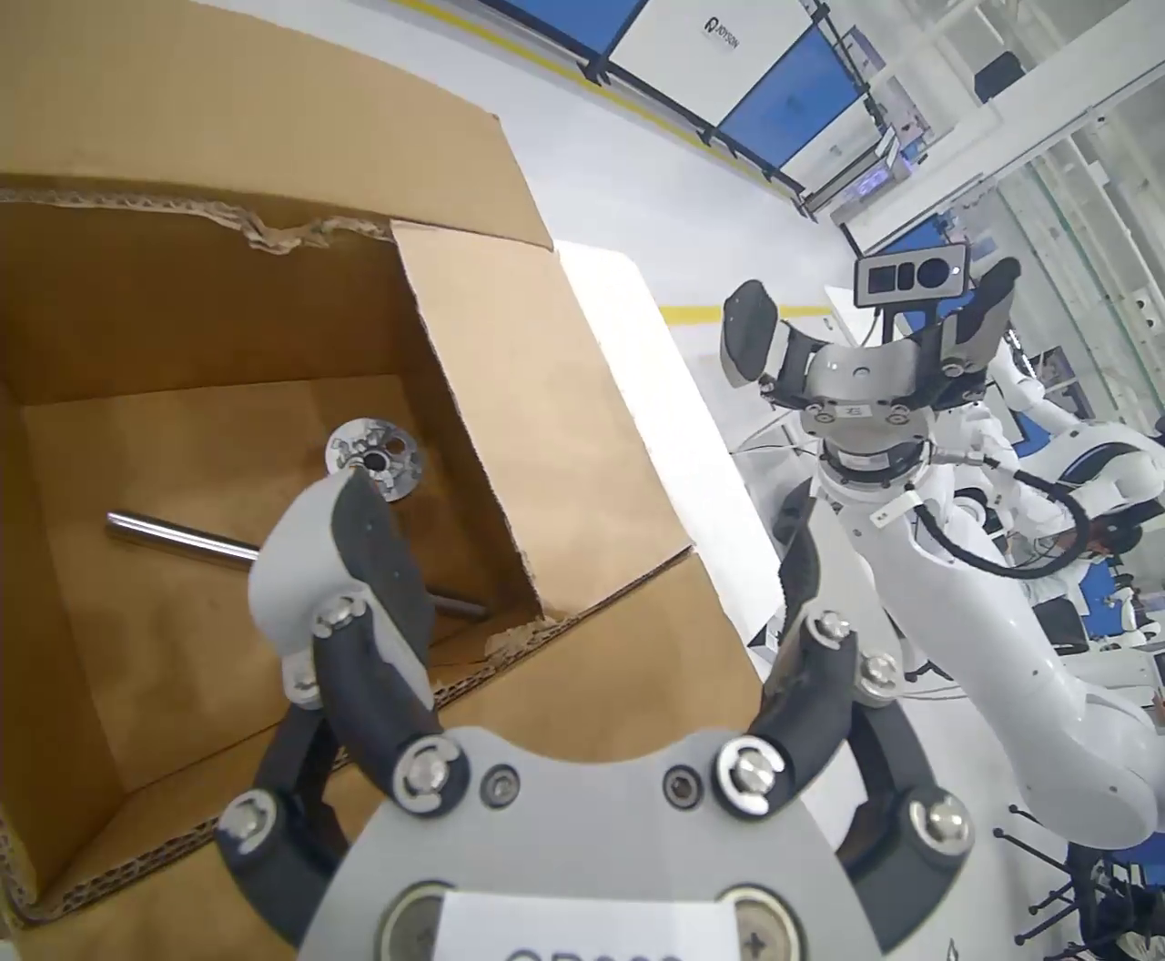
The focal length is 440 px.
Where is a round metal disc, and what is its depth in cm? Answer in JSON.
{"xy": [377, 456], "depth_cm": 28.0}
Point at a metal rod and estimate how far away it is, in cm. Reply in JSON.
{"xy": [184, 537], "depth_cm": 23.6}
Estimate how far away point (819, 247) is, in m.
4.237
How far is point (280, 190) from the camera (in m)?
0.190
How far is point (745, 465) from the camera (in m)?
1.932
